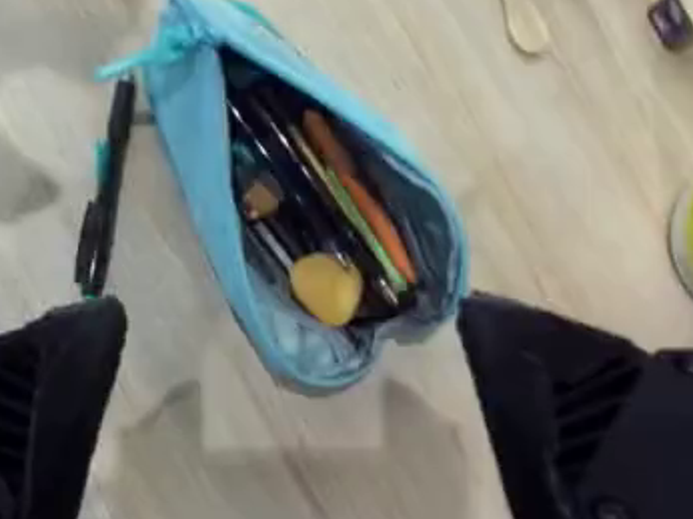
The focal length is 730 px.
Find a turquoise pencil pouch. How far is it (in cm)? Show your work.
Location: (213, 35)
Edges: (195, 227), (378, 115)
Size in pixels = sqrt((378 - 195)^2 + (227 - 115)^2) = 215 px
True size: about 10.3 cm
Distance from the camera = focal length * true size / size in pixels = 730 * 10.3 / 215 = 35.0 cm
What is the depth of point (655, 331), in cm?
44.3
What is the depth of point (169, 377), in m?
0.408
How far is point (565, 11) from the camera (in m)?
0.476
